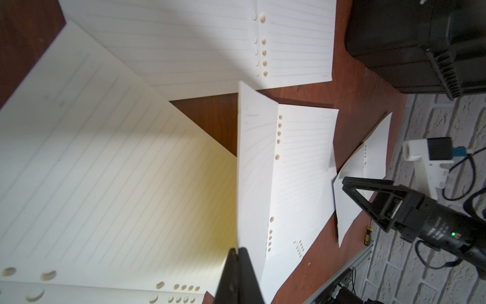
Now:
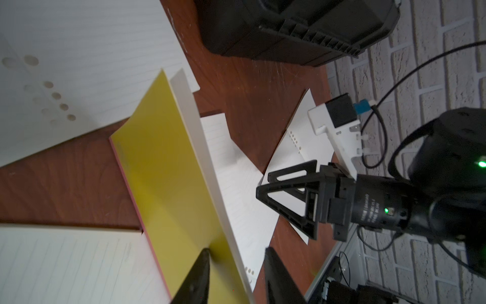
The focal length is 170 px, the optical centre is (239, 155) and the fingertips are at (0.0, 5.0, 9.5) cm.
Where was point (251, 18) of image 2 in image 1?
[425, 39]
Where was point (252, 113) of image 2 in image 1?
[349, 117]
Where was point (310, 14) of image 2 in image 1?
[460, 53]
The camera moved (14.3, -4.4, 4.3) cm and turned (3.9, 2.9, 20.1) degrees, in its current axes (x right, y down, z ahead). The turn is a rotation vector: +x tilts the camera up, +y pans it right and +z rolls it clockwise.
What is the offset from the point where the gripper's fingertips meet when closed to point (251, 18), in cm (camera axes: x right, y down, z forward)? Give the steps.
In image 1: (425, 39)
Lens distortion: small
With the camera's turn undone = (425, 39) rotated by (-3.9, -2.9, -20.1) degrees = (355, 10)
Disparity in x = 355 - 251 = 104 px
Pixels from centre = 355 - 239 = 116 px
Depth = (focal length · move right - pixels from centre · move ahead) / disparity = (170 · 14.3 - 116 · 4.3) / 104 = (2431 - 498.8) / 104 = 1932.2 / 104 = 18.6 cm
Right of the camera ≈ 1.3 cm
Down from the camera ≈ -14.1 cm
Offset = (right, down, depth) - fingertips = (1.3, -14.1, 18.6) - (0.0, 5.0, 9.5) = (1.3, -19.1, 9.1) cm
Between the fingers? no
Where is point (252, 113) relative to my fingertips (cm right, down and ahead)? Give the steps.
In image 1: (349, 117)
Lens distortion: small
With the camera's turn undone = (349, 117) rotated by (-3.9, -2.9, -20.1) degrees = (319, 97)
Disparity in x = 319 - 252 = 67 px
Pixels from centre = 319 - 239 = 80 px
Depth = (focal length · move right - pixels from centre · move ahead) / disparity = (170 · 14.3 - 80 · 4.3) / 67 = (2431 - 344) / 67 = 2087 / 67 = 31.1 cm
Right of the camera ≈ 2.3 cm
Down from the camera ≈ -7.2 cm
Offset = (right, down, depth) - fingertips = (2.3, -7.2, 31.1) - (0.0, 5.0, 9.5) = (2.3, -12.2, 21.6) cm
Between the fingers? no
